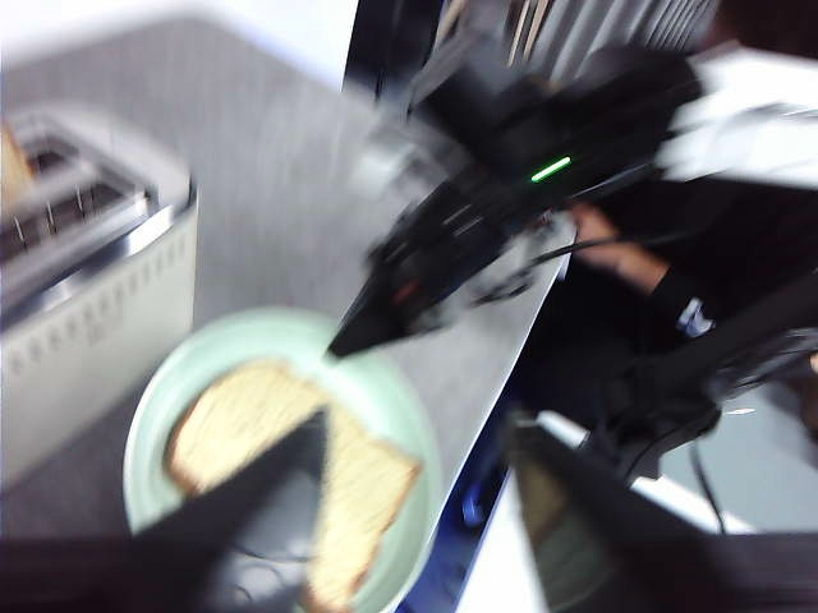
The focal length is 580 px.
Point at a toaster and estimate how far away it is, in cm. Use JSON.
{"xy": [97, 242], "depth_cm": 39.9}
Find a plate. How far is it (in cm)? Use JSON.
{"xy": [364, 382], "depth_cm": 48.9}
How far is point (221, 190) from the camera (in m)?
0.752
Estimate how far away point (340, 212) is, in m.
0.792
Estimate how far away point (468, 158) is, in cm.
31.7
